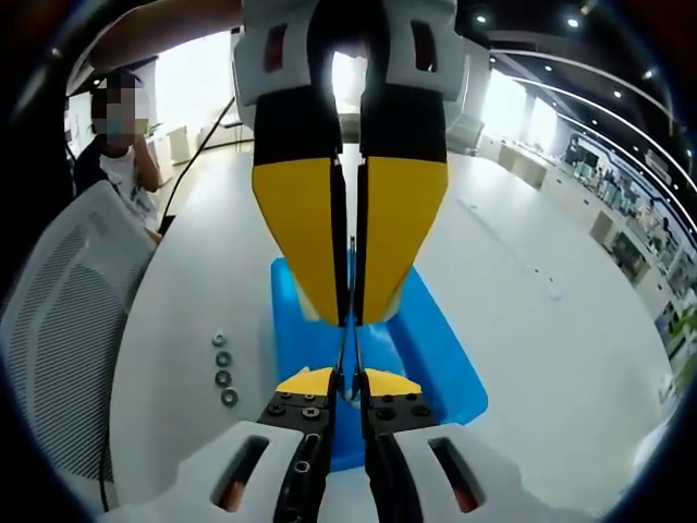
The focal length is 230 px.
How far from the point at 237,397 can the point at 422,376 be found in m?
0.15

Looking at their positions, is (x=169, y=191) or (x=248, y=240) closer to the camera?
(x=248, y=240)

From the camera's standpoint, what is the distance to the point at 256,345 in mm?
184

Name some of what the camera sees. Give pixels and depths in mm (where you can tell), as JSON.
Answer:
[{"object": "person", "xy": [121, 143]}, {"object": "container", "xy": [436, 365], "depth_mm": 160}, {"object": "tweezers", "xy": [352, 286]}]

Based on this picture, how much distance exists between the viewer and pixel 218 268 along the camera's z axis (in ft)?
0.82

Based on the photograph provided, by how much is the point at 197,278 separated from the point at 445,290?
0.30 meters

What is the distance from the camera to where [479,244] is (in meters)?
0.33

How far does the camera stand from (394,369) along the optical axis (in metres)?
0.18

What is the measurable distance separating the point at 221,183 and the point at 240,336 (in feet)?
1.34

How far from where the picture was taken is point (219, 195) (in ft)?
1.31

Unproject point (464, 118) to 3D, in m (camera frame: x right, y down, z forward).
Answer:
(1.260, -1.651, 1.948)

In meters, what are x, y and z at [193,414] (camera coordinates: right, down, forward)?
(-0.128, 0.120, 0.125)

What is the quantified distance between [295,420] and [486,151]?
3302mm

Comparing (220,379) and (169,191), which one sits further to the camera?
(169,191)

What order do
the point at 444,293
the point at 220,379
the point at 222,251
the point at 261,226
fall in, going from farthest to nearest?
the point at 261,226
the point at 222,251
the point at 444,293
the point at 220,379

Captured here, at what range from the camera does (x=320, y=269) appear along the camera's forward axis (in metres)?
0.06

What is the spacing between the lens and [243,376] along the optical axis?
0.16m

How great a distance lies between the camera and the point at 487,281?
0.871ft
